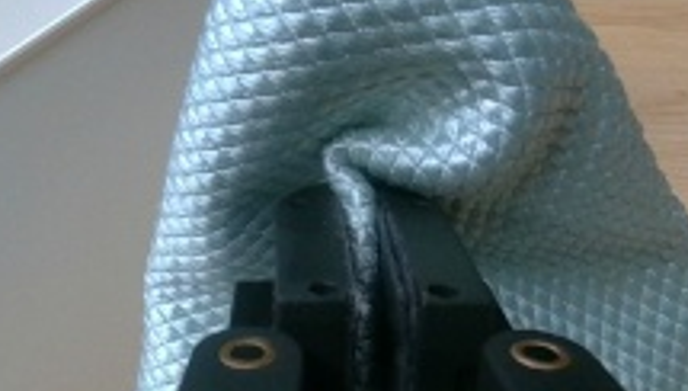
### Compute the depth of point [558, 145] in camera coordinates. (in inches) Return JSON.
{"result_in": 4.0}

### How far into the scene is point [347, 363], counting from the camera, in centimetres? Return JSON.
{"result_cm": 7.7}

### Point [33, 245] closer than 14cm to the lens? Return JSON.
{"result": false}

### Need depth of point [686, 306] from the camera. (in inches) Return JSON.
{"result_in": 5.1}

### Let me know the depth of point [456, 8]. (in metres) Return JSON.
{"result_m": 0.090}

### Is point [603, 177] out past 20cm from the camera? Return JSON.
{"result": false}

